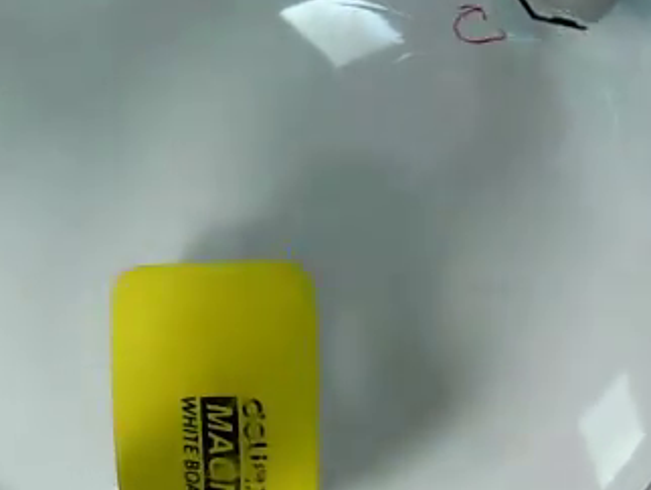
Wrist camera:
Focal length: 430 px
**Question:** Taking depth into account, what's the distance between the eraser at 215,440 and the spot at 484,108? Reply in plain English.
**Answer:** Close to 18.4 centimetres.

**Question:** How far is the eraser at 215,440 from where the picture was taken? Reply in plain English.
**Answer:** It's about 7.8 centimetres away.

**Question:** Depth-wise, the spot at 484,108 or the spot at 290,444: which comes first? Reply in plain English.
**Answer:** The spot at 290,444 sits closer.

